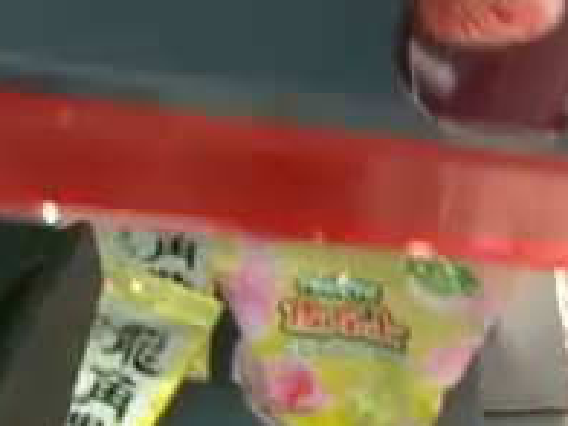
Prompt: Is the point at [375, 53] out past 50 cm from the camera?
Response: no

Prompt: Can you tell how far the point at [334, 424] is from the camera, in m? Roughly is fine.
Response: approx. 0.64 m

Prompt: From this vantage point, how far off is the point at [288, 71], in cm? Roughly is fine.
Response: approx. 30 cm

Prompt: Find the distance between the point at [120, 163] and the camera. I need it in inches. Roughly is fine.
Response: approx. 12 in

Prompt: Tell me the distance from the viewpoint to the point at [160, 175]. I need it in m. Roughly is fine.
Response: approx. 0.30 m

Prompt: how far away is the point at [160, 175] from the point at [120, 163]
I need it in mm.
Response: approx. 12 mm

